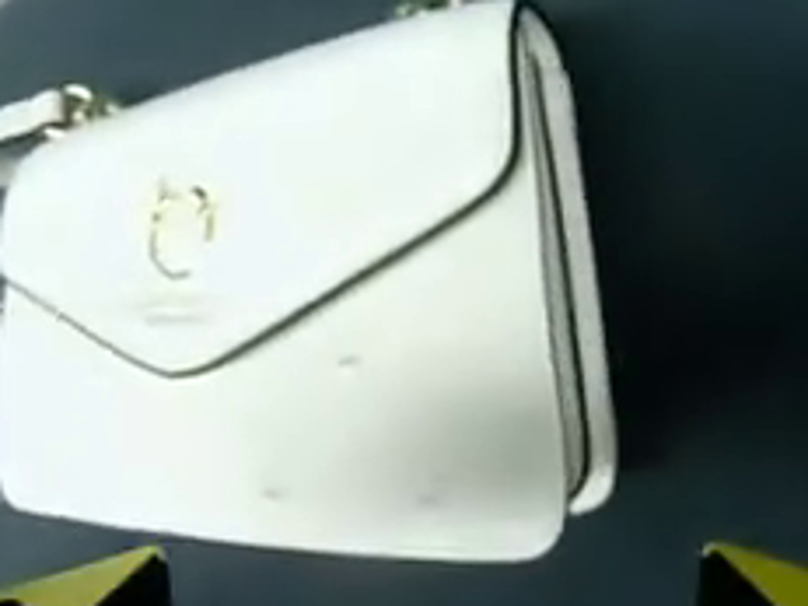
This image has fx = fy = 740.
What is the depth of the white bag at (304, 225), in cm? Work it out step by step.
Real size ≈ 12.8 cm
Endpoints: (304, 47), (304, 551)
Size in pixels = 551 − 47 = 504 px
Depth = focal length × real size ÷ size in pixels = 740 × 12.8 ÷ 504 = 18.8 cm
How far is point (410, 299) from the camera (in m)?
0.164
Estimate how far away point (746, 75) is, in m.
0.193
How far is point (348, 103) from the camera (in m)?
0.175
